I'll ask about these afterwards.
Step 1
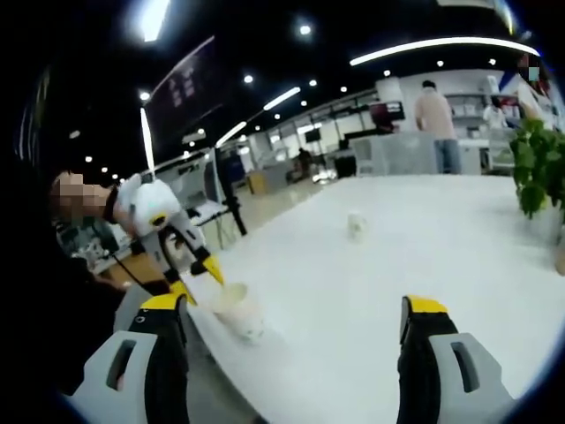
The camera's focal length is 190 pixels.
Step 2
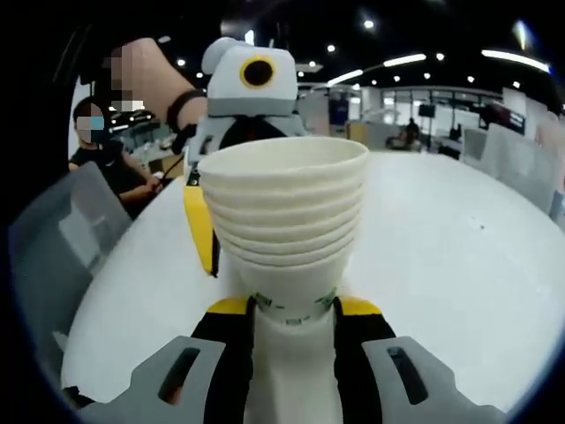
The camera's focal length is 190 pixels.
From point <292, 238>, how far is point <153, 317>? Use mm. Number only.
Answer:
153
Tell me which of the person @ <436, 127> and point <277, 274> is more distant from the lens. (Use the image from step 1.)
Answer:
person @ <436, 127>
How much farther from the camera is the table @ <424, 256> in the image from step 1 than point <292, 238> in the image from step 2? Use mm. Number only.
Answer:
279
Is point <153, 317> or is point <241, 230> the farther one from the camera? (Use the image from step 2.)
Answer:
point <153, 317>
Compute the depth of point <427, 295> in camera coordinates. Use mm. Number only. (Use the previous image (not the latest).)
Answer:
247
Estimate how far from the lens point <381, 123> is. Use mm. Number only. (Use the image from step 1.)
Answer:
2478
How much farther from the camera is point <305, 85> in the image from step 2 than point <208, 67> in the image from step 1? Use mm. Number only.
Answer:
4783
